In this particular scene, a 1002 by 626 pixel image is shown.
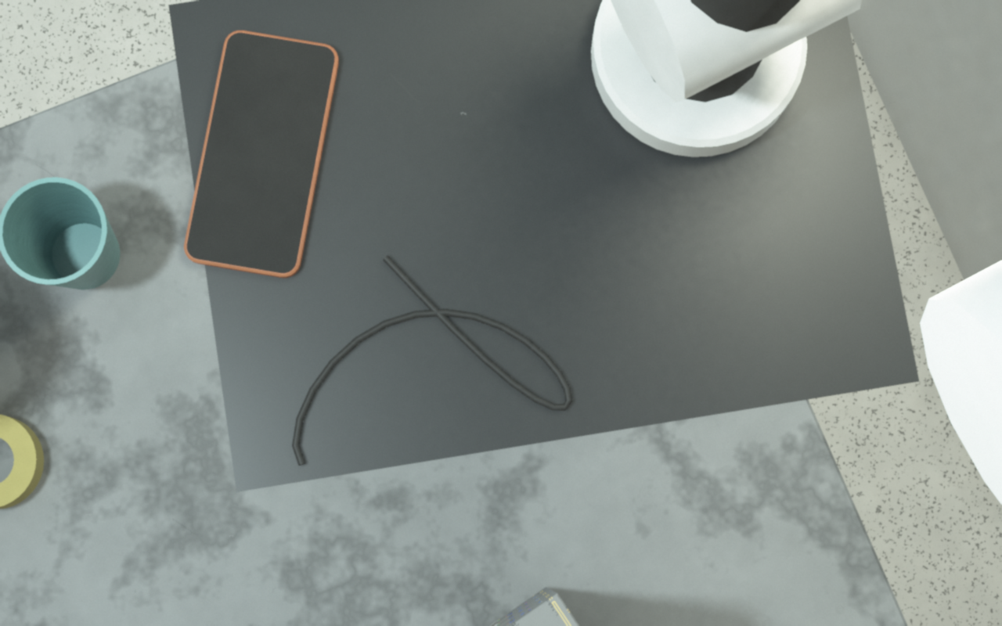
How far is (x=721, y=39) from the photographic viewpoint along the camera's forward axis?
0.940 meters

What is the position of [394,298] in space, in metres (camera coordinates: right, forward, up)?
(-0.069, 1.117, 0.009)

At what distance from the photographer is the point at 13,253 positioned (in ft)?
3.435

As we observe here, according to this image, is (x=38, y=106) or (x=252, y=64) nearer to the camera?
(x=252, y=64)

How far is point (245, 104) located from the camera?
44.33 inches

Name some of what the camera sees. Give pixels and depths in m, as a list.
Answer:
- cup (58, 235): 1.117 m

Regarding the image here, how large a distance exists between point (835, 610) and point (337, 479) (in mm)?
328

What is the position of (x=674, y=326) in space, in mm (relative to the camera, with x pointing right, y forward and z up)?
(113, 1115, -9)

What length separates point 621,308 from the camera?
3.662 ft

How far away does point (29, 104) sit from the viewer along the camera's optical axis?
5.998 ft

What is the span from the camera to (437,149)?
113.1cm

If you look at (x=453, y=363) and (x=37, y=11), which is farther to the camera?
(x=37, y=11)

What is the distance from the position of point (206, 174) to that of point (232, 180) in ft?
0.058

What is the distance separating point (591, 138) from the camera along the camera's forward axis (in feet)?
3.715

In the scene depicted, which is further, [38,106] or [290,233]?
[38,106]

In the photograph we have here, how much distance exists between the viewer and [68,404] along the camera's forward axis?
1.106 meters

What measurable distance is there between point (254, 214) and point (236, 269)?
1.48 inches

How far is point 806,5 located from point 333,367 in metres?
0.380
